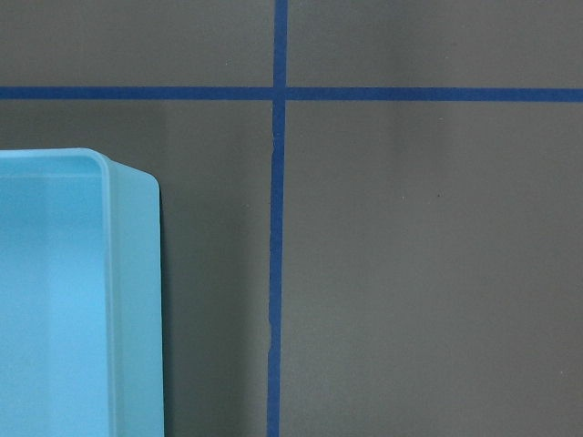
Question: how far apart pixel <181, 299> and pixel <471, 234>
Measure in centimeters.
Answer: 24.1cm

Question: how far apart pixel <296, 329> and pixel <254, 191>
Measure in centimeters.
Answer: 11.8cm

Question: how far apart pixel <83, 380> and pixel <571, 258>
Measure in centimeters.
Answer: 41.1cm

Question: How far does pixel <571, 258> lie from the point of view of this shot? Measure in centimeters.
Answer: 33.4cm

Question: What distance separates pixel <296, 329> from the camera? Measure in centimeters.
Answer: 34.6cm

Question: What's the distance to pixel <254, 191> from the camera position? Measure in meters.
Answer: 0.341m

